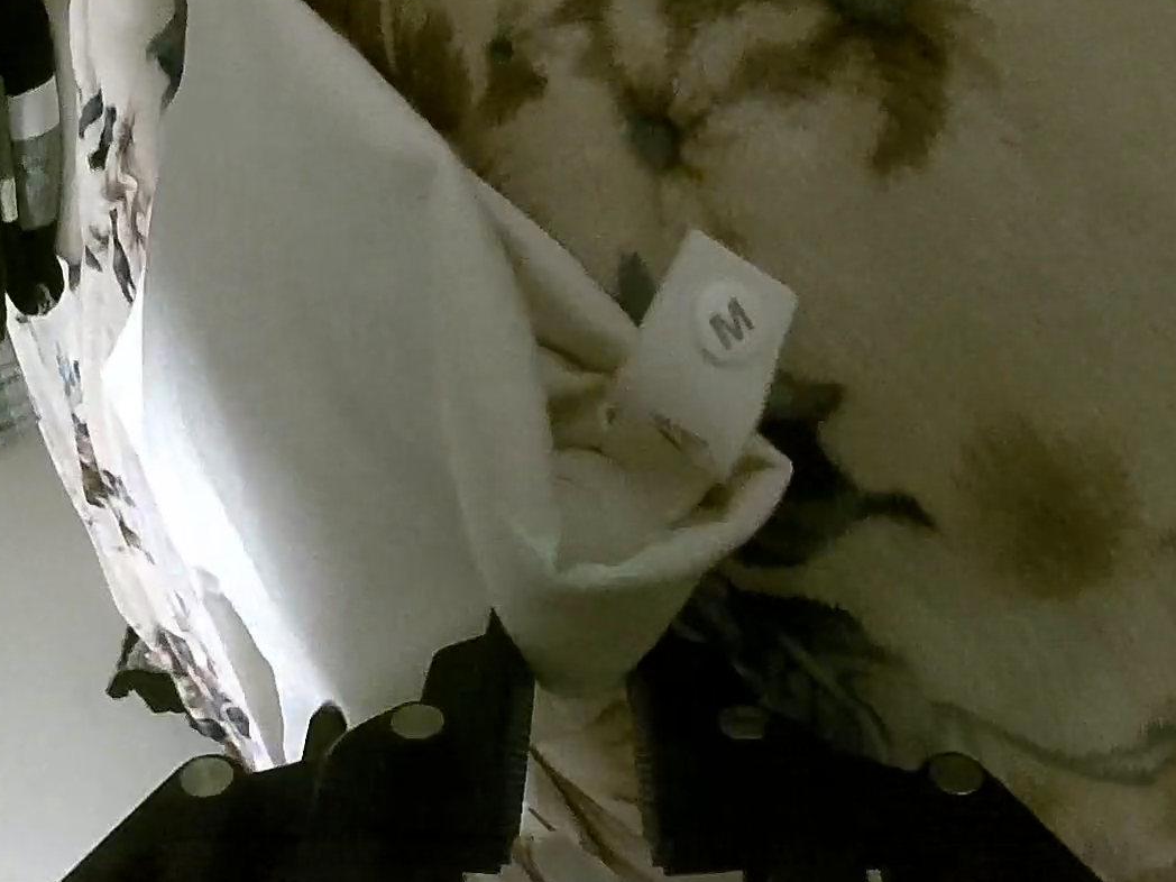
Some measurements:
- Give me the width of the size tag at pixel (x=698, y=373), please. In millimetres, please.
- 22 mm.
